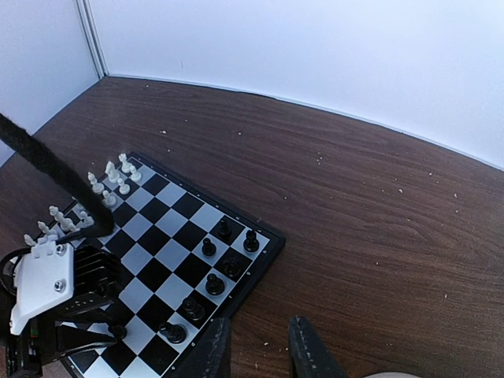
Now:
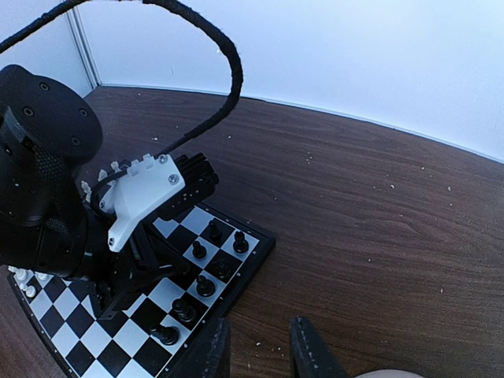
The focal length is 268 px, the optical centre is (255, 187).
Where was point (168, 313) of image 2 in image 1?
[175, 311]
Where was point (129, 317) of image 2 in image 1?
[135, 314]
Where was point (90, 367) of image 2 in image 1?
[94, 363]
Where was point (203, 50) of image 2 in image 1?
[215, 44]
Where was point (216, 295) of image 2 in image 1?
[225, 294]
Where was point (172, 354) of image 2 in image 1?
[179, 353]
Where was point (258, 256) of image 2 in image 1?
[268, 255]
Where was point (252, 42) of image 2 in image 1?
[265, 39]
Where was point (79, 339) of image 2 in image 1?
hidden
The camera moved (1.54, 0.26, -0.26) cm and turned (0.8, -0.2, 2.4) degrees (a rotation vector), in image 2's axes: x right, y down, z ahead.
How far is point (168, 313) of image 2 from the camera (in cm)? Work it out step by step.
Match in image 1: (175, 311)
Lens distortion: too large to triangulate
Estimated depth ≈ 24.6 cm
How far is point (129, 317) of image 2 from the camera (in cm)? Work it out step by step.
Match in image 1: (135, 314)
Lens distortion: too large to triangulate
Estimated depth ≈ 24.1 cm
